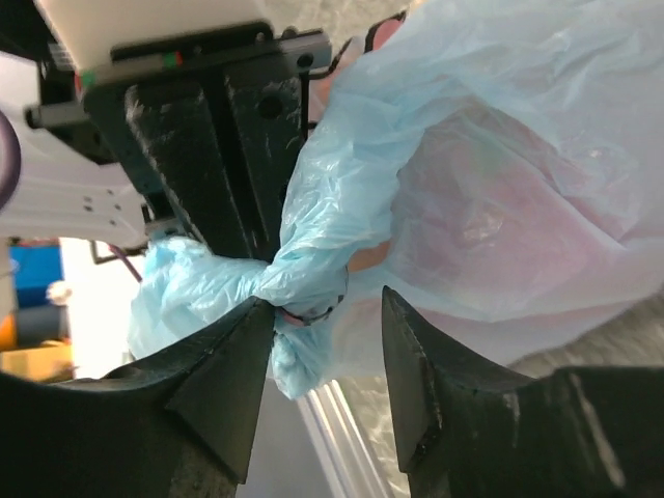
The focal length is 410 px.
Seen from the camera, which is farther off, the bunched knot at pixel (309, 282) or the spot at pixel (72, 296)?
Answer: The spot at pixel (72, 296).
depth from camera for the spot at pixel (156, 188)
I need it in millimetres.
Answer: Around 154 millimetres.
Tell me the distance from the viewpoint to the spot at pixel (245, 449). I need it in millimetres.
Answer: Around 109 millimetres.
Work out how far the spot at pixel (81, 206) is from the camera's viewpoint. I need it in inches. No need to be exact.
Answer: Around 16 inches.
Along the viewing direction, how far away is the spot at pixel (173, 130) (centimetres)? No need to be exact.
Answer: Around 12 centimetres.
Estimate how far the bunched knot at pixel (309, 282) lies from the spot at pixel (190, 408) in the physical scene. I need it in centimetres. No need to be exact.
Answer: Around 6 centimetres.
